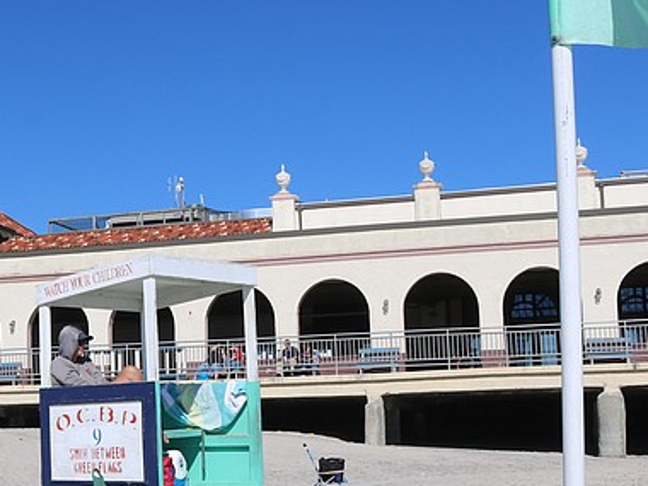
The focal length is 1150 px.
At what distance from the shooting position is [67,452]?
9.57 metres

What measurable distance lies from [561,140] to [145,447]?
5.76 meters

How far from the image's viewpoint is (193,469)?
9530mm

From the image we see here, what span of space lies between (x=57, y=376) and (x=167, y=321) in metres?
25.4

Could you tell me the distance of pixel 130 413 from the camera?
29.9ft

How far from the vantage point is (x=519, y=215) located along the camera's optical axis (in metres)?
28.7

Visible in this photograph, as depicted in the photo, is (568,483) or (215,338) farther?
(215,338)

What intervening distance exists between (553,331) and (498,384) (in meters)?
1.87

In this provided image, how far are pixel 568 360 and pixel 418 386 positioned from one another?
20.7 metres

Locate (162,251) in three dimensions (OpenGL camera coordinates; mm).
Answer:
(-4157, -218, -29534)

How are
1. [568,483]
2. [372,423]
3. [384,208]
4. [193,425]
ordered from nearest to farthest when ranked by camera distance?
[568,483], [193,425], [372,423], [384,208]

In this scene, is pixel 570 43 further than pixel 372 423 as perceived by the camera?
No

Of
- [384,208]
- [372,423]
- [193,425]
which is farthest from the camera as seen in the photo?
[384,208]

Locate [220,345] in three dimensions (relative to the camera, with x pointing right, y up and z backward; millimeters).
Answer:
(-2435, -2418, -27068)

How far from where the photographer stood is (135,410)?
29.8ft

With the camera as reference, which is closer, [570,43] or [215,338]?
[570,43]

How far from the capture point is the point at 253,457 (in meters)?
10.0

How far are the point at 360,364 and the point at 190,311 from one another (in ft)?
21.6

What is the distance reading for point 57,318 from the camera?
34757mm

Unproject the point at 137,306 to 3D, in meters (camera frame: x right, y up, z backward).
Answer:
(-1.88, -0.63, -11.48)

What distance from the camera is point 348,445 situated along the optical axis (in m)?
22.7

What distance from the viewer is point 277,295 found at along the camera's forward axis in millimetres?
29863

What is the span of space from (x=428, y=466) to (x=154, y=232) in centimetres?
1703
